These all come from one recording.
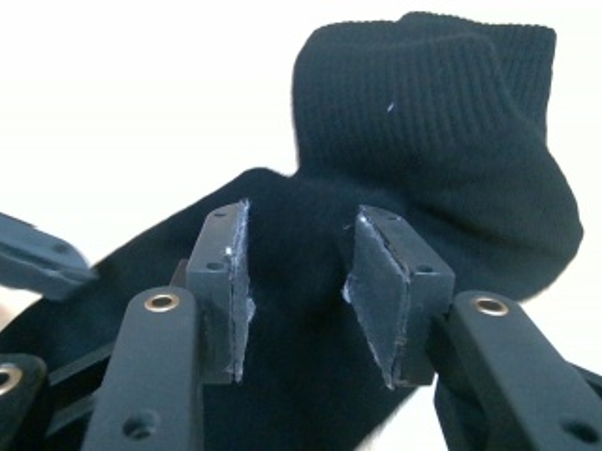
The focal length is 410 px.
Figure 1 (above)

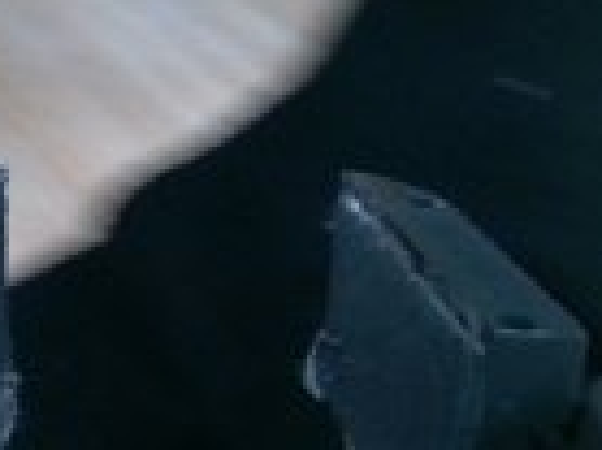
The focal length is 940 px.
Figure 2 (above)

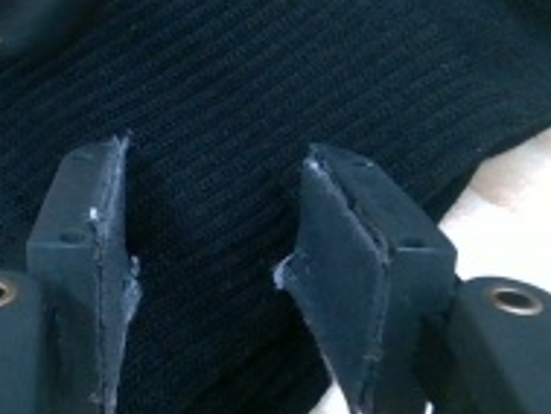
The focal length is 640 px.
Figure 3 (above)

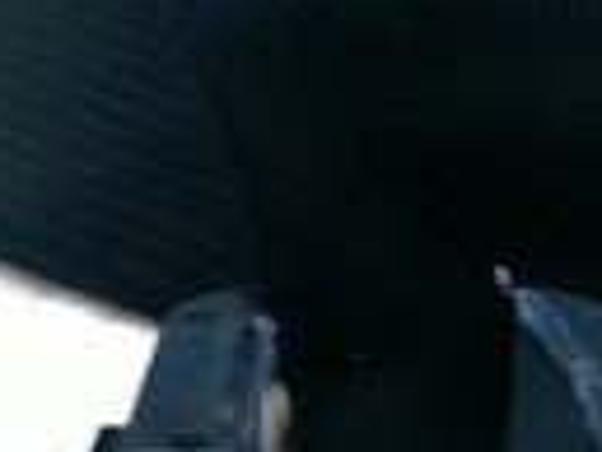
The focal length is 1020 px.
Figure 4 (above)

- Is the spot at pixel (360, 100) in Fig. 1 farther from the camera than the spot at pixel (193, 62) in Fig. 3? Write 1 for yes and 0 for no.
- 1
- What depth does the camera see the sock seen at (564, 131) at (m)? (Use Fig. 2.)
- Around 0.192 metres.
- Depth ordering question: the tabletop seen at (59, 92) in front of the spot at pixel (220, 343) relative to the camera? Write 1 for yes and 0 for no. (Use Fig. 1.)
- 0
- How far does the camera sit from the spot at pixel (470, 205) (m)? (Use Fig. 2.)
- Around 0.180 metres.
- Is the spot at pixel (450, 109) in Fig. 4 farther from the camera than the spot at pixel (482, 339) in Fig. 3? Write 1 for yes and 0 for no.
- 1
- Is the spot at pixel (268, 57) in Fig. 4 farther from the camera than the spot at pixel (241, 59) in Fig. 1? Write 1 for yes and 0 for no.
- 0
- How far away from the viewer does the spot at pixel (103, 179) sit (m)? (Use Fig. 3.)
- Around 0.084 metres.
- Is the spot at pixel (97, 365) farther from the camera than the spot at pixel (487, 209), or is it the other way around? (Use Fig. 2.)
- The spot at pixel (487, 209).
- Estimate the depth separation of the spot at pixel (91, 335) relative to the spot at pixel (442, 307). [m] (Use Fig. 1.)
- Around 0.029 metres.
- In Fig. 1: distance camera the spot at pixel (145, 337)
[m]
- Around 0.060 metres.
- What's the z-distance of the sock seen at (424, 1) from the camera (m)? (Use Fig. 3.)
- Around 0.125 metres.
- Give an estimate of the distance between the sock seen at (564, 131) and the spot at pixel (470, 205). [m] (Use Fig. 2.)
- Around 0.027 metres.
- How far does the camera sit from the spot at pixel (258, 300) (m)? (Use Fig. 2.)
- Around 0.162 metres.
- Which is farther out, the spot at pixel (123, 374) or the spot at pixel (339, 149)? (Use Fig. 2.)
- The spot at pixel (339, 149).
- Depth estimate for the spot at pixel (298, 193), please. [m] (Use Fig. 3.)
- Around 0.108 metres.
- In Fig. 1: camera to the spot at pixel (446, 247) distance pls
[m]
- Around 0.128 metres.
